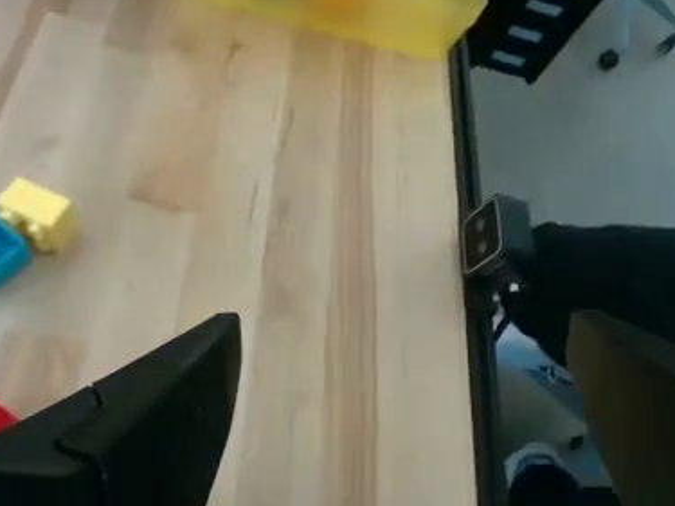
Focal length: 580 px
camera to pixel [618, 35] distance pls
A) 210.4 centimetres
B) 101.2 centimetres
A
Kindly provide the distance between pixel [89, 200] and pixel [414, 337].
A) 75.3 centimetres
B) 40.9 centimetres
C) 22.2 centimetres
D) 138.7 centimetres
C
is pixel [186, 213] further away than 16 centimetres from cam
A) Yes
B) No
A
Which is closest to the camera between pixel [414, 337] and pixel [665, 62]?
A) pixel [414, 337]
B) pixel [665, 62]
A
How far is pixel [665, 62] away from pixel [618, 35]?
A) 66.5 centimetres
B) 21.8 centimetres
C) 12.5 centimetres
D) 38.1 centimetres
B
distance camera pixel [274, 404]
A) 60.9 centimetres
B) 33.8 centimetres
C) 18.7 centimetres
B
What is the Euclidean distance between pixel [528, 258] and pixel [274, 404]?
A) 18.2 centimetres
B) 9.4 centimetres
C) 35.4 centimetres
A
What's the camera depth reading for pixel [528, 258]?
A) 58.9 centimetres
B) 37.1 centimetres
B
